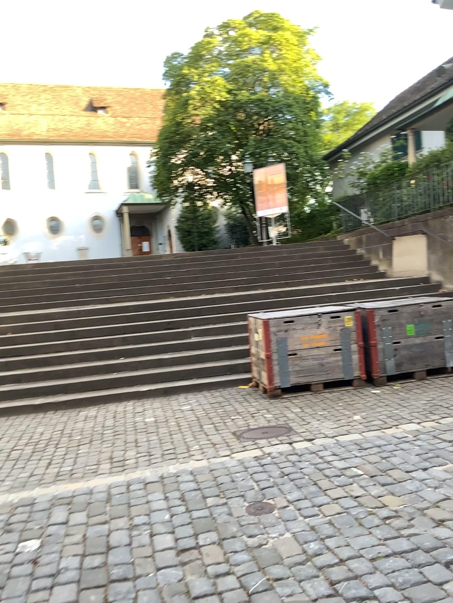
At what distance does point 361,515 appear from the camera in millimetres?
2869

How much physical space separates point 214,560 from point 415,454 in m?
1.88

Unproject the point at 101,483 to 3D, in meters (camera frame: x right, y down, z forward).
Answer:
(-0.94, 1.43, 3.81)

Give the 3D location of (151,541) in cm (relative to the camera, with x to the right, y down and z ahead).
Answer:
(-42, 139, 281)

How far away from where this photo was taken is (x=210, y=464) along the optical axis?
13.1 feet

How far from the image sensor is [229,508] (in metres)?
3.14

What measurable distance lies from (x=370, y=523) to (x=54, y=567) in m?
1.71

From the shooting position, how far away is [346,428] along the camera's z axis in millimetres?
4512

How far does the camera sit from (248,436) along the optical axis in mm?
4594

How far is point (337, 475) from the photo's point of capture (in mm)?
3486

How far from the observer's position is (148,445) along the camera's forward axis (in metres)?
4.58

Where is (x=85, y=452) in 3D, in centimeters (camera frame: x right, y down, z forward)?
(-127, 143, 454)

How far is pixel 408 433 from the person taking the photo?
4207 millimetres

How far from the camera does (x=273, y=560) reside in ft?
8.22
